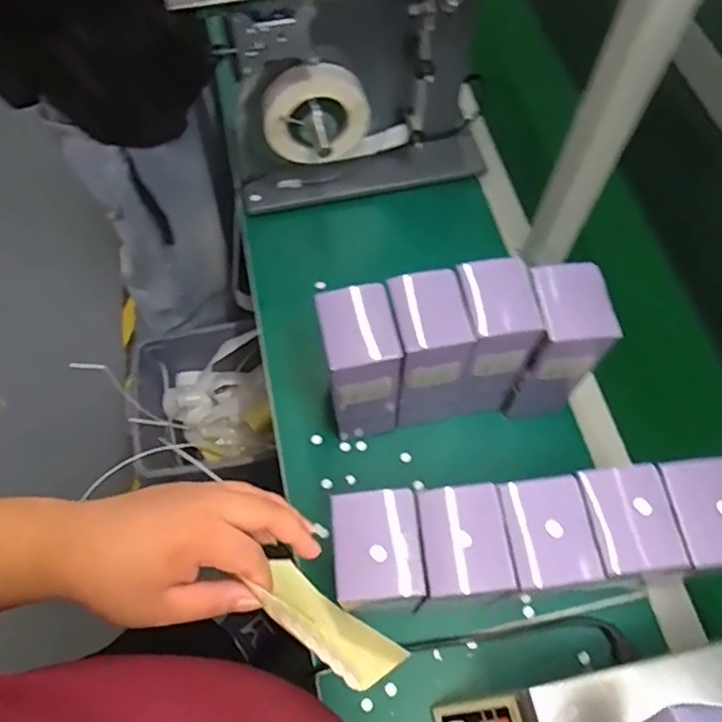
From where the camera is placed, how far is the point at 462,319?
1.807ft

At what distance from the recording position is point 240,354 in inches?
45.29

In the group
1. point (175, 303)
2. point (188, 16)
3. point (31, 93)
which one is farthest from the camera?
point (175, 303)

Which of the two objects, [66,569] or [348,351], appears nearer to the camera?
[66,569]

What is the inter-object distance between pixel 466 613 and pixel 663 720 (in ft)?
0.831

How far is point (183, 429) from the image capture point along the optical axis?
1.118 meters

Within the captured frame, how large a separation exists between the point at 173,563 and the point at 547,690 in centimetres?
34.3

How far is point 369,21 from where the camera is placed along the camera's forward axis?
0.667 m

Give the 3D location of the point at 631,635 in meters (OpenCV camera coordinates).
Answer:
(0.270, 0.273, 0.598)

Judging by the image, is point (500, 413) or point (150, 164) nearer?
point (500, 413)

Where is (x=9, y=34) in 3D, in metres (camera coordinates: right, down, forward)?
(-0.381, -0.354, 0.650)

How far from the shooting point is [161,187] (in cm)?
89.7

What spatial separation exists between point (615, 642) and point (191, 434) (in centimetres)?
79.2

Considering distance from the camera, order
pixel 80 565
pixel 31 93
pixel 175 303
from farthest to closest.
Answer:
pixel 175 303, pixel 31 93, pixel 80 565

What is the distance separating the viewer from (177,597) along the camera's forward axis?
1.177 feet

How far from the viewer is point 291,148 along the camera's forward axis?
0.778 metres

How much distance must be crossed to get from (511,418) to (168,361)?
2.124ft

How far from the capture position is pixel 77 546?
35.5 centimetres

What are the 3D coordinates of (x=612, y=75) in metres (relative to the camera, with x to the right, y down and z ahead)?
(0.217, -0.246, 0.518)

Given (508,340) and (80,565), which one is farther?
(508,340)

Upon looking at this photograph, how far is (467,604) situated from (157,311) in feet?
2.547

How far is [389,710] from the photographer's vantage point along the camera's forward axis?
1.877 feet

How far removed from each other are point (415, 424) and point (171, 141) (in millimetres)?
526
